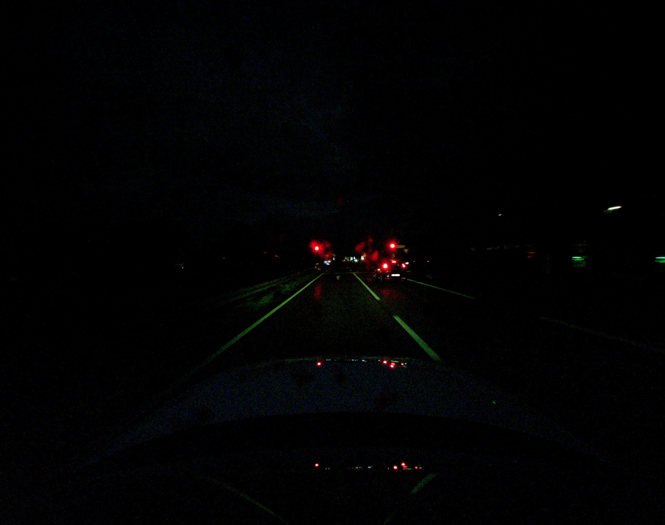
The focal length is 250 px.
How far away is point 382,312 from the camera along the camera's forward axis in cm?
715

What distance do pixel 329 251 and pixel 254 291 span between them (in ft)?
169

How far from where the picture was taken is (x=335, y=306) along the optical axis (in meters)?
8.09

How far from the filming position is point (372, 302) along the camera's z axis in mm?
8816

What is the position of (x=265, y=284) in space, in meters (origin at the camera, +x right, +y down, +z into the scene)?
(-2.98, 0.97, 10.40)

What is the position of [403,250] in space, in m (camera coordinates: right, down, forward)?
(9.34, -1.46, 34.84)

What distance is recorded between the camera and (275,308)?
8.06 metres

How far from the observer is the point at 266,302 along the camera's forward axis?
8.37 meters

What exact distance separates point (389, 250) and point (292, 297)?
26.2 metres

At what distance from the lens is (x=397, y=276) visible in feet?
50.3

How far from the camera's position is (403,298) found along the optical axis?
970 cm

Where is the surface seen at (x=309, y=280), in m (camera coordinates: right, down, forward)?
(-2.05, 1.45, 18.34)

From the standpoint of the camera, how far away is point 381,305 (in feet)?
26.9

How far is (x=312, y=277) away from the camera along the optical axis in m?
21.2
